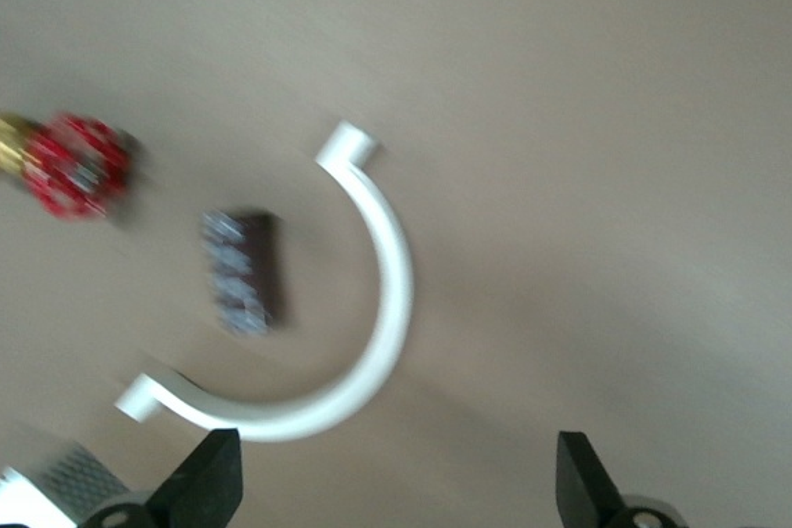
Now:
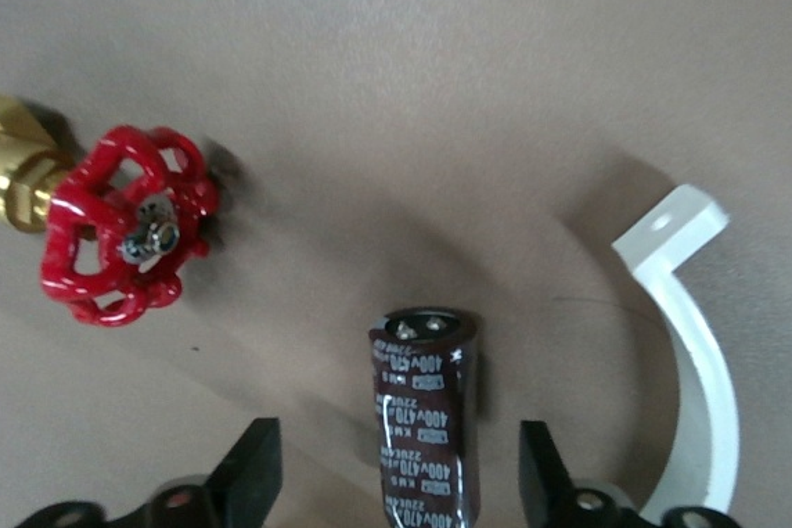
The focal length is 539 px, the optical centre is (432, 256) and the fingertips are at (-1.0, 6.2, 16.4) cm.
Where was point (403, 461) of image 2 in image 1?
[232, 287]
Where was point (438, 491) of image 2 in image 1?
[253, 304]
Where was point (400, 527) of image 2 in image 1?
[235, 330]
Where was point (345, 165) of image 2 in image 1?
[193, 138]
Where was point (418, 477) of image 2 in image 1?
[241, 295]
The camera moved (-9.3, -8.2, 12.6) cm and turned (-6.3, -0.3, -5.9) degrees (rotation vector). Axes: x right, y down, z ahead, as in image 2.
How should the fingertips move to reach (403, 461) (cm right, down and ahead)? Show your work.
Match in image 1: (232, 287)
Lens distortion: small
Corrected for the turn = (232, 287) rotated by (6.3, 0.3, 5.9) degrees = (236, 207)
Shift in y = 207 - 461 = -254 px
Pixels from centre = 207 - 256 = -49 px
Depth = (focal length · move down - pixels from centre · move ahead) / shift = (539 · (-8.2) - (-49) · 12.6) / (-254) = (-4419.8 - (-617.4)) / (-254) = -3802.4 / (-254) = 15.0 cm
Right of the camera = (x - centre x) · depth / focal length = (403 - 432) · 15.0 / 539 = -0.8 cm
Down from the camera = (y - centre y) · depth / focal length = (461 - 256) · 15.0 / 539 = 5.7 cm
From the fingertips = (right, down, depth) - fingertips = (-0.8, 5.7, 15.0) - (-1.0, 6.2, 16.4) = (0.2, -0.5, -1.4) cm
Between the fingers? yes
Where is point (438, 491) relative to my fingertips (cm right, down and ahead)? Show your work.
Match in image 1: (253, 304)
Lens distortion: small
Corrected for the turn = (253, 304) rotated by (6.3, 0.3, 5.9) degrees = (256, 226)
Shift in y = 226 - 491 = -265 px
Pixels from centre = 226 - 256 = -30 px
Depth = (focal length · move down - pixels from centre · move ahead) / shift = (539 · (-8.2) - (-30) · 12.6) / (-265) = (-4419.8 - (-378)) / (-265) = -4041.8 / (-265) = 15.3 cm
Right of the camera = (x - centre x) · depth / focal length = (438 - 432) · 15.3 / 539 = 0.2 cm
Down from the camera = (y - centre y) · depth / focal length = (491 - 256) · 15.3 / 539 = 6.7 cm
From the fingertips = (right, down, depth) - fingertips = (0.2, 6.7, 15.3) - (-1.0, 6.2, 16.4) = (1.2, 0.5, -1.1) cm
Between the fingers? yes
